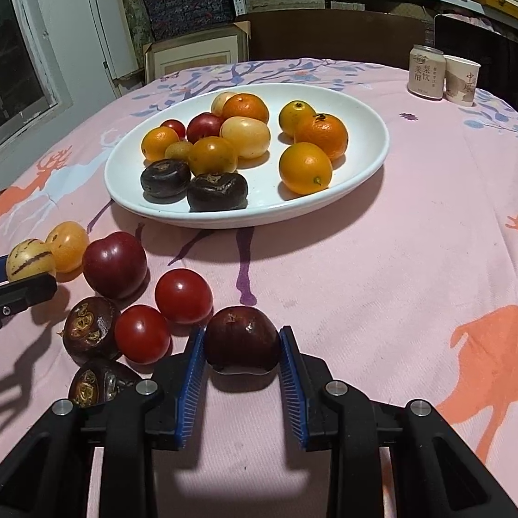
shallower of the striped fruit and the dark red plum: dark red plum
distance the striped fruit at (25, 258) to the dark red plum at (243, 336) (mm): 145
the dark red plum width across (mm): 30
